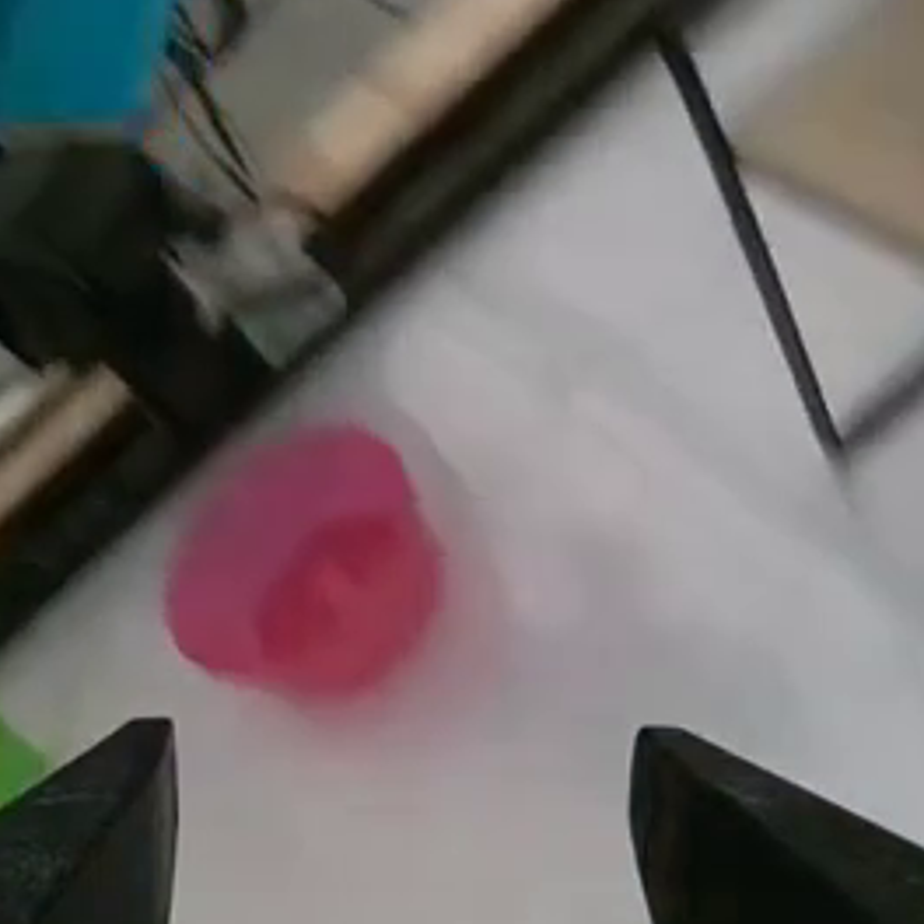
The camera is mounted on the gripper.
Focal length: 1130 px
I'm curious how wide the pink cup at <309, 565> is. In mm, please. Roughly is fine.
121 mm
